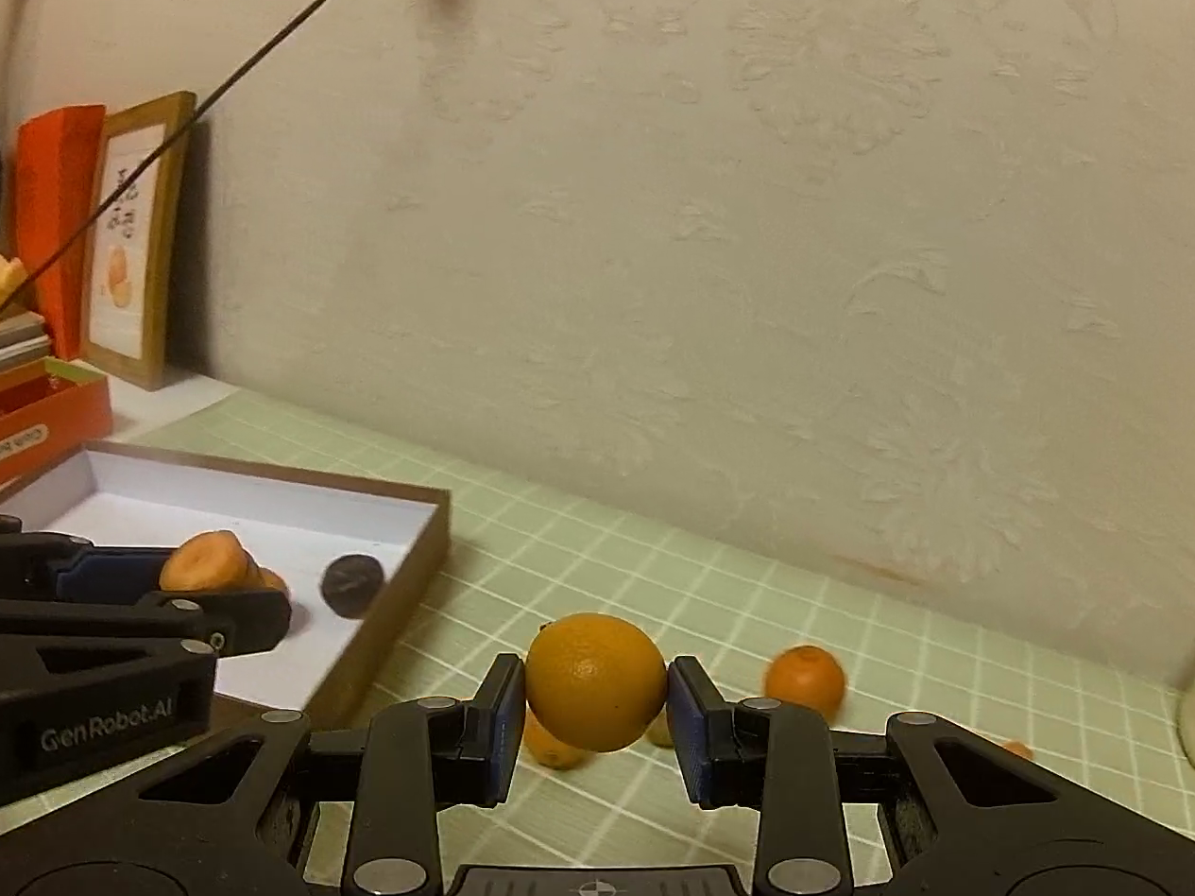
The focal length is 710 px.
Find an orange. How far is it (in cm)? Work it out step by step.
Position in the image: (595, 682)
Endpoints: (596, 613), (596, 752)
Apparent size = 752 - 613 = 139 px
Actual size ≈ 2.8 cm
Distance = focal length · actual size / apparent size = 710 · 2.8 / 139 = 14.3 cm
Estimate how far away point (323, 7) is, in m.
0.514
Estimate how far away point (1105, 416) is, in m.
0.364
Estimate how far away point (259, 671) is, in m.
0.334
